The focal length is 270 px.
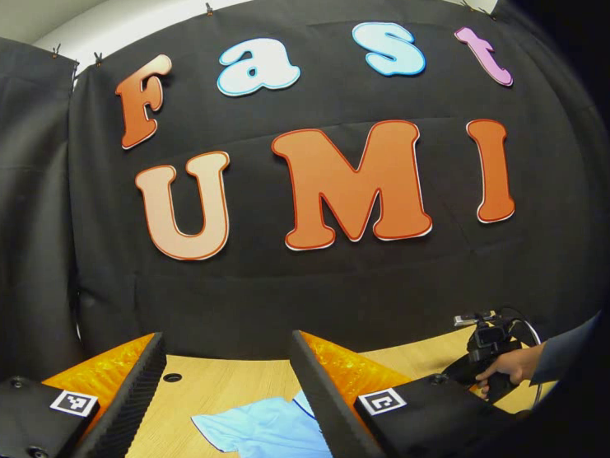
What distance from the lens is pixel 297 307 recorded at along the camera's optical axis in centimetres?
67.6

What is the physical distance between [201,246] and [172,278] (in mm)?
160

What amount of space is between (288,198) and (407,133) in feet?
1.183

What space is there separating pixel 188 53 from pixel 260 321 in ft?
3.204

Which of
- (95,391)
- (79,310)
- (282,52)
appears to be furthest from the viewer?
(79,310)

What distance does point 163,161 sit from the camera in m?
0.659

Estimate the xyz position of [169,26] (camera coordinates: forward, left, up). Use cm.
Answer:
(60.7, 41.6, 87.0)

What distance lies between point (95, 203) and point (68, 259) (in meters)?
0.271

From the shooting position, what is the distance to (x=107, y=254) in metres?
0.698

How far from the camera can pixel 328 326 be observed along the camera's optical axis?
68.6 centimetres

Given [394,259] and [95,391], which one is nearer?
[95,391]

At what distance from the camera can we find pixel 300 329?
2.257 feet

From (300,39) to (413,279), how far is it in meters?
0.801

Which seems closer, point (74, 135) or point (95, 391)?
point (95, 391)

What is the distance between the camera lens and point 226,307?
0.688 m

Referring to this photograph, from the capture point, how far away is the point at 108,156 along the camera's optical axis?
68.4cm

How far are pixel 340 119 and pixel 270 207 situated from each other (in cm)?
30.9

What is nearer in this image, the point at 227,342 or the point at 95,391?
the point at 95,391

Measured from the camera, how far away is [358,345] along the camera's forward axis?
0.697 m

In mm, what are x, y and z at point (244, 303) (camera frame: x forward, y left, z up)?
(682, 155, -233)

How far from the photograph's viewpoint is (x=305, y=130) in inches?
24.03

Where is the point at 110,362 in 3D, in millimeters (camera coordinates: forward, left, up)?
(86, 87, -77)

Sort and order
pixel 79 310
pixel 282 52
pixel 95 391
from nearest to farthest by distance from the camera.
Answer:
pixel 95 391, pixel 282 52, pixel 79 310
